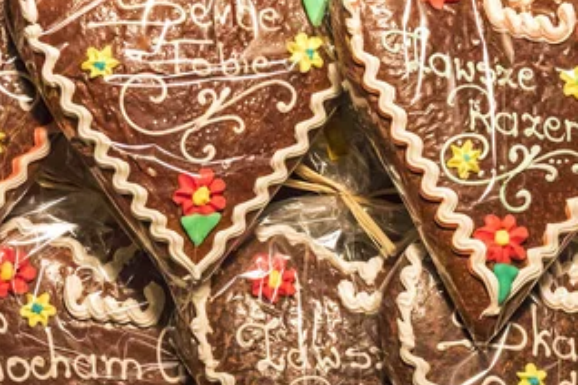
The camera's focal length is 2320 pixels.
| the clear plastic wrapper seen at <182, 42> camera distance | 103 cm |
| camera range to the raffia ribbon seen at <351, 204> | 108 cm |
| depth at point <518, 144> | 103 cm |
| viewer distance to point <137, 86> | 103 cm |
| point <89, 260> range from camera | 107 cm |
